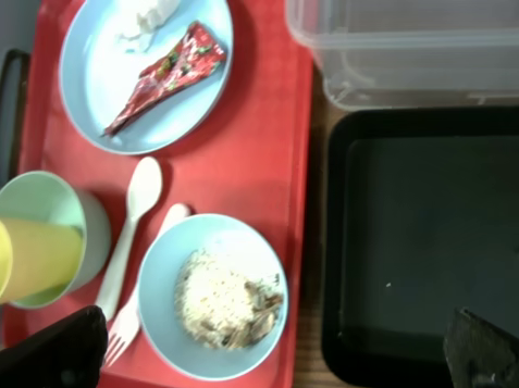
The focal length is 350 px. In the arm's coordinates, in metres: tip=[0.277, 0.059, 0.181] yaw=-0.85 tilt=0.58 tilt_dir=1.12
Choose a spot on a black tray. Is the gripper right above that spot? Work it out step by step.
Black tray: at (478, 191)
Going straight down, the gripper lands at: (334, 265)
Error right in the image ≈ 0.102 m
Error up in the image ≈ 0.054 m
Image right, in the arm's axes = (cos(yaw), sin(yaw)) = (cos(-0.85), sin(-0.85)) = (0.660, -0.751)
Image up, in the arm's axes = (-sin(yaw), cos(yaw)) = (0.751, 0.660)
Move = error right × image right + error up × image up = 0.102 × (0.660, -0.751) + 0.054 × (0.751, 0.660) = (0.108, -0.041) m
Target = tip + move = (0.277, 0.059) + (0.108, -0.041) = (0.385, 0.018) m
Distance to move = √(0.108² + (-0.041)²) = 0.116 m
Lined up (within 0.02 m)? 0.116 ≥ 0.02, so no
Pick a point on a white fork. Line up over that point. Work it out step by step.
White fork: at (124, 329)
Going straight down, the gripper lands at: (334, 265)
Error right in the image ≈ -0.189 m
Error up in the image ≈ -0.065 m
Image right, in the arm's axes = (cos(yaw), sin(yaw)) = (cos(-0.85), sin(-0.85)) = (0.660, -0.751)
Image up, in the arm's axes = (-sin(yaw), cos(yaw)) = (0.751, 0.660)
Move = error right × image right + error up × image up = -0.189 × (0.660, -0.751) + (-0.065) × (0.751, 0.660) = (-0.174, 0.099) m
Target = tip + move = (0.277, 0.059) + (-0.174, 0.099) = (0.103, 0.158) m
Distance to move = √((-0.174)² + 0.099²) = 0.200 m
Lined up to begin with (within 0.02 m)? 0.200 ≥ 0.02, so no
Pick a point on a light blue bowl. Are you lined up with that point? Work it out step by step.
Light blue bowl: at (211, 232)
Going straight down, the gripper lands at: (334, 265)
Error right in the image ≈ -0.099 m
Error up in the image ≈ 0.024 m
Image right, in the arm's axes = (cos(yaw), sin(yaw)) = (cos(-0.85), sin(-0.85)) = (0.660, -0.751)
Image up, in the arm's axes = (-sin(yaw), cos(yaw)) = (0.751, 0.660)
Move = error right × image right + error up × image up = -0.099 × (0.660, -0.751) + 0.024 × (0.751, 0.660) = (-0.047, 0.090) m
Target = tip + move = (0.277, 0.059) + (-0.047, 0.090) = (0.230, 0.149) m
Distance to move = √((-0.047)² + 0.090²) = 0.102 m
Lined up (within 0.02 m)? 0.102 ≥ 0.02, so no
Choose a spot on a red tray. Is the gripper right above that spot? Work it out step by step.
Red tray: at (236, 164)
Going straight down, the gripper lands at: (334, 265)
Error right in the image ≈ -0.084 m
Error up in the image ≈ 0.082 m
Image right, in the arm's axes = (cos(yaw), sin(yaw)) = (cos(-0.85), sin(-0.85)) = (0.660, -0.751)
Image up, in the arm's axes = (-sin(yaw), cos(yaw)) = (0.751, 0.660)
Move = error right × image right + error up × image up = -0.084 × (0.660, -0.751) + 0.082 × (0.751, 0.660) = (0.006, 0.117) m
Target = tip + move = (0.277, 0.059) + (0.006, 0.117) = (0.283, 0.176) m
Distance to move = √(0.006² + 0.117²) = 0.117 m
Lined up (within 0.02 m)? 0.117 ≥ 0.02, so no
